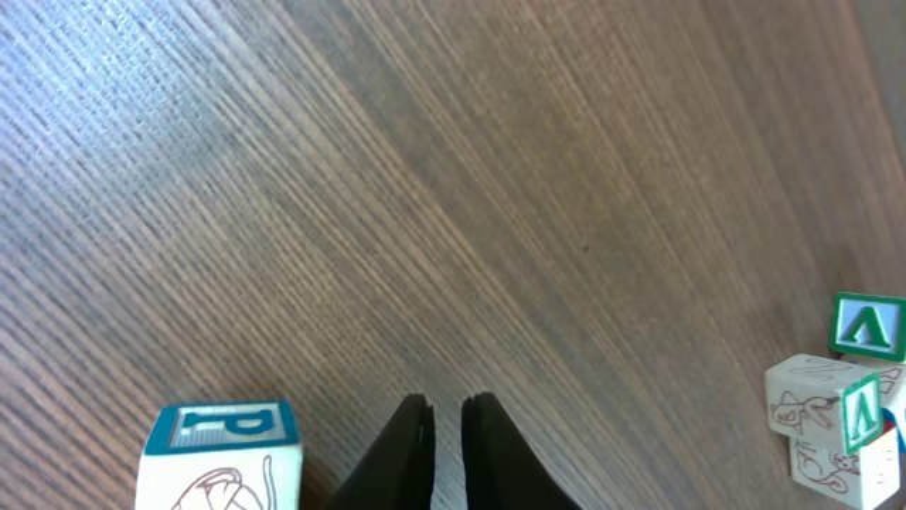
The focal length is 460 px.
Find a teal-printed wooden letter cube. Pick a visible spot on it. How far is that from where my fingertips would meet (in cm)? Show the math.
Where the fingertips would meet: at (449, 419), depth ≈ 9.5 cm
Teal-printed wooden letter cube: at (867, 332), depth ≈ 21.5 cm
Forward = object depth - fingertip depth = 21.5 - 9.5 = 12.0 cm
Right of the fingertips ≈ 19.6 cm
Down from the fingertips ≈ 0.2 cm
Distance = sqrt(forward^2 + right^2 + down^2) = sqrt(12.0^2 + 19.6^2 + 0.2^2) = 23.0 cm
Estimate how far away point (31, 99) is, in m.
0.098
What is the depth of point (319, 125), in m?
0.123
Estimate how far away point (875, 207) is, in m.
0.240
